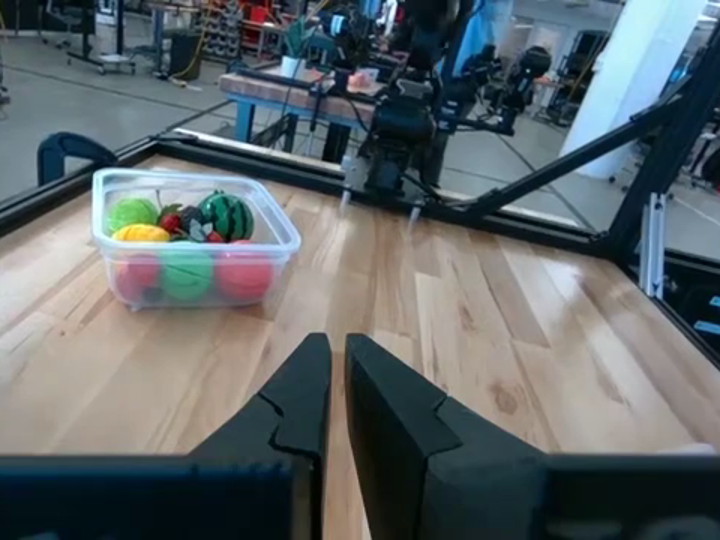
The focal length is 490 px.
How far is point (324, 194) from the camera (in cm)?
74.0
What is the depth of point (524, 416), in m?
0.373
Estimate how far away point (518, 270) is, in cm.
62.7
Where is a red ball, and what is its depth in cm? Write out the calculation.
Position in the image: (242, 269)
Edges: (216, 275), (273, 278)
Apparent size = √((273 − 216)² + (278 − 275)²) = 57 px
True size ≈ 4.9 cm
Depth = focal length × true size / apparent size = 490 × 4.9 / 57 = 42.1 cm
